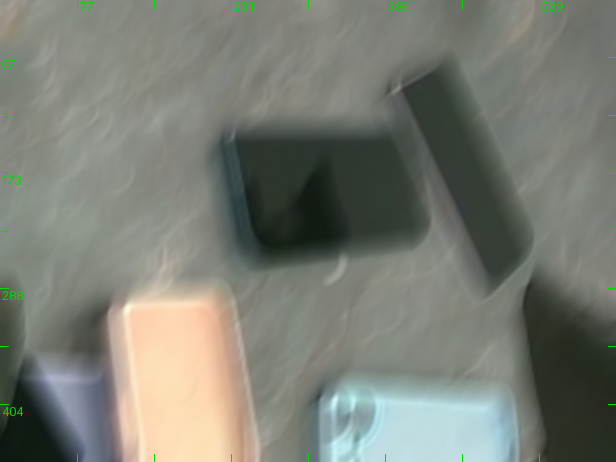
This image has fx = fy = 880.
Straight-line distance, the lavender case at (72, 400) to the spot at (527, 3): 49.7 cm.
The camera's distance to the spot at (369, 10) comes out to 55.7 cm.
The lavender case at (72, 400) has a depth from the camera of 36.0 cm.
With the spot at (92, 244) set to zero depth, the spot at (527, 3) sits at 30.3 cm.
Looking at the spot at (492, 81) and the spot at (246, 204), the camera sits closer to the spot at (246, 204).
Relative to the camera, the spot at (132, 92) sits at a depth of 42.0 cm.
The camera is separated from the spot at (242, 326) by 43.7 cm.
